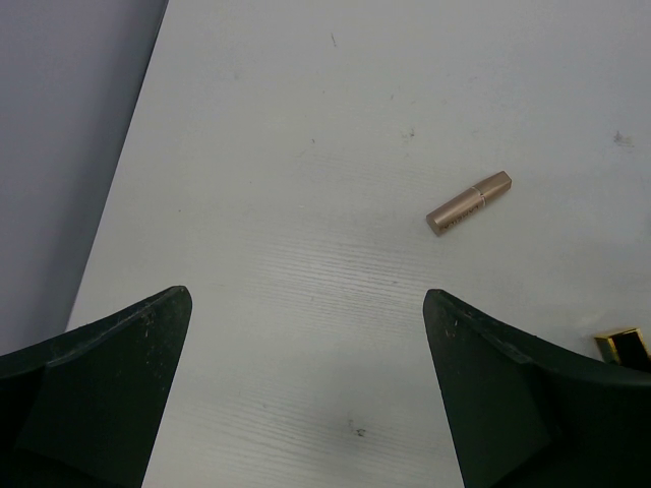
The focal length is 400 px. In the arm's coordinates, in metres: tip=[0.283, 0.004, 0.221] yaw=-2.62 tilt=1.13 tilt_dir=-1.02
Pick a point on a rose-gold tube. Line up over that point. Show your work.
Rose-gold tube: pixel (489, 188)
Going straight down, the gripper lands at: (330, 326)
Error right in the image ≈ 0.142 m
Error up in the image ≈ 0.118 m
Image right, in the arm's axes = (cos(yaw), sin(yaw)) = (cos(-2.62), sin(-2.62)) = (-0.867, -0.498)
Image up, in the arm's axes = (-sin(yaw), cos(yaw)) = (0.498, -0.867)
Move = error right · image right + error up · image up = 0.142 · (-0.867, -0.498) + 0.118 · (0.498, -0.867) = (-0.064, -0.173) m
Goal = tip + move = (0.283, 0.004) + (-0.064, -0.173) = (0.219, -0.169) m
Distance to move = √((-0.064)² + (-0.173)²) = 0.184 m
Lined up to begin with (within 0.02 m)? 0.184 ≥ 0.02, so no
